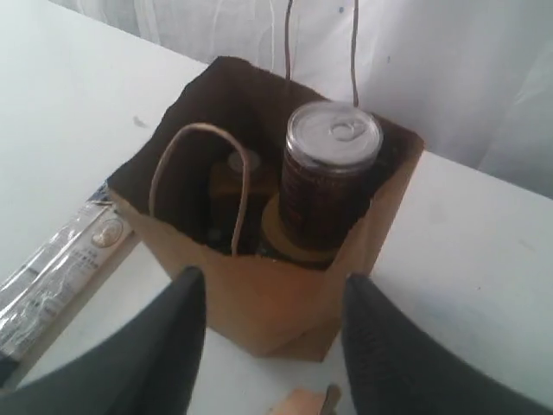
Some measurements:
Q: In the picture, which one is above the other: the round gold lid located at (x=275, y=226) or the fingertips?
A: The round gold lid located at (x=275, y=226)
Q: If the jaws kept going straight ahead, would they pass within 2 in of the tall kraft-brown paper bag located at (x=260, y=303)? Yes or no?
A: No
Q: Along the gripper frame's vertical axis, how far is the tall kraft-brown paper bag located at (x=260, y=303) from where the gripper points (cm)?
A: Down by 12.1 cm
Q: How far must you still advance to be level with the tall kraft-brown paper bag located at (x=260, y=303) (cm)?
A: Roughly 17.4 cm
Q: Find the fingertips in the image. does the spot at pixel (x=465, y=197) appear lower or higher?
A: Higher
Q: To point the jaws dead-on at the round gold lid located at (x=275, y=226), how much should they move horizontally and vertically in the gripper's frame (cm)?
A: Right by 0.1 cm and down by 10.1 cm
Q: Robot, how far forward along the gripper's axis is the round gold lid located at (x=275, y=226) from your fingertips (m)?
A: Roughly 0.266 m
